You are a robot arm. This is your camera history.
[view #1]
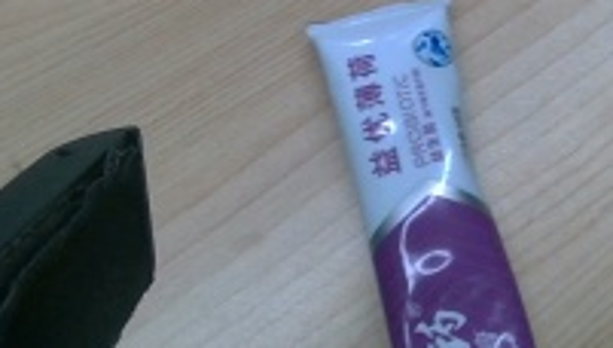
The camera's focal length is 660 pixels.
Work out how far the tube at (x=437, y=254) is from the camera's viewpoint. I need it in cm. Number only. 17.2
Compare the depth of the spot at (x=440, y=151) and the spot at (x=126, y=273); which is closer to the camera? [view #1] spot at (x=126, y=273)
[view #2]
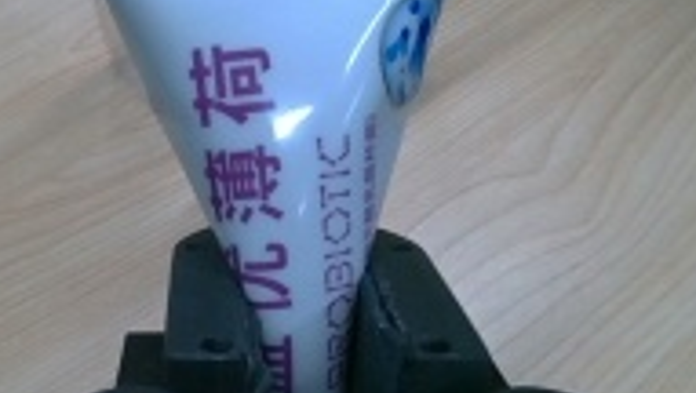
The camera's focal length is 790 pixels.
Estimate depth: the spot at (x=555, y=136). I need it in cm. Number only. 31.4
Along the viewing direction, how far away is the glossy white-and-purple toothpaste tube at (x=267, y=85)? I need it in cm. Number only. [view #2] 7.7
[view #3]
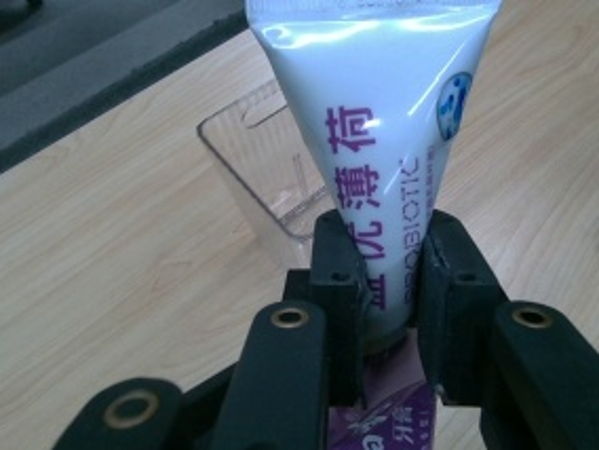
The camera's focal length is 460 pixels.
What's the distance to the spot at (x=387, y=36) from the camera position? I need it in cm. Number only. 7.0
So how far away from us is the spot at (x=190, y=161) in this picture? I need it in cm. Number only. 39.2
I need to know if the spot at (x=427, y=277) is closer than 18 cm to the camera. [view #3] yes
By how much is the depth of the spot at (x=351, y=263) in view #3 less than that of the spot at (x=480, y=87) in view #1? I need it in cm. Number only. 11.9
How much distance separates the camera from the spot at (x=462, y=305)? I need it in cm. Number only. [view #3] 7.5
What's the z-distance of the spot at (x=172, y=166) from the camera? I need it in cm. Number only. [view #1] 21.5
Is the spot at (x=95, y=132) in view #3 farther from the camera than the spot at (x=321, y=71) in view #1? yes
